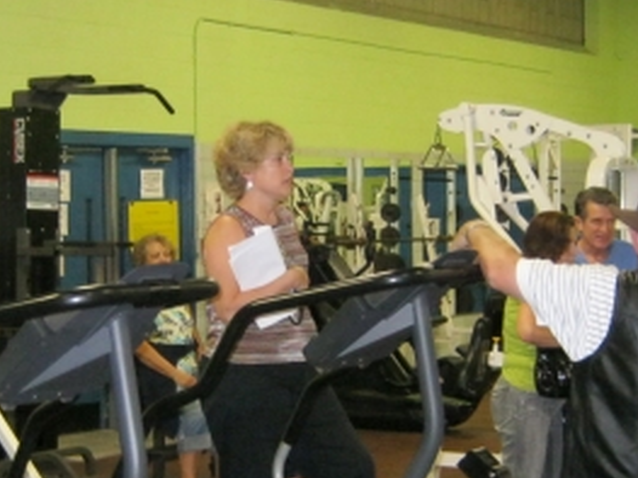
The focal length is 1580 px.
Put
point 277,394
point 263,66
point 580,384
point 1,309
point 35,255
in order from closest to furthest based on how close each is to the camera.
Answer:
point 1,309 < point 580,384 < point 277,394 < point 35,255 < point 263,66

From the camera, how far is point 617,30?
17404 millimetres

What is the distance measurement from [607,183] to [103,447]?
384 centimetres

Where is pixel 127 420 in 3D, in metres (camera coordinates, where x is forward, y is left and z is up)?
(2.68, 0.33, -0.31)

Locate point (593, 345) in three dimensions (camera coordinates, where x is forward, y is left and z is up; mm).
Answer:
(3112, -540, -211)

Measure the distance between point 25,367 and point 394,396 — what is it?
7.85 metres

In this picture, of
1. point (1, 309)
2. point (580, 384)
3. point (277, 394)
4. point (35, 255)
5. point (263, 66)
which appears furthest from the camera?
point (263, 66)

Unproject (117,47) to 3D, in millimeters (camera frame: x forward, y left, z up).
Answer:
(10720, 1361, 1292)

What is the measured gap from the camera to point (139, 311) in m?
2.87

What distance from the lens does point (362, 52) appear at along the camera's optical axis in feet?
43.4

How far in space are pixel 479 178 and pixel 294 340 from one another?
22.0 ft

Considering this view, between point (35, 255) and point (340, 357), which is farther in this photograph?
point (35, 255)

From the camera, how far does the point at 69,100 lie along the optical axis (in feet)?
33.7

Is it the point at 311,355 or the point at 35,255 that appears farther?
the point at 35,255

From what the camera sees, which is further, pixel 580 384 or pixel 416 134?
pixel 416 134

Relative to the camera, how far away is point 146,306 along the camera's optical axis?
283cm

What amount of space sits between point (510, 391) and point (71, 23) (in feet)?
18.6

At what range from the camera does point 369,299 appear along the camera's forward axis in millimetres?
3296

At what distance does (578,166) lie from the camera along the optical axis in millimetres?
16701

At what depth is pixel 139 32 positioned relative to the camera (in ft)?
35.7

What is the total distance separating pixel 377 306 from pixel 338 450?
1.27m

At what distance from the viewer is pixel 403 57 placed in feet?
45.3

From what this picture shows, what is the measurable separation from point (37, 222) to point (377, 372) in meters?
2.74
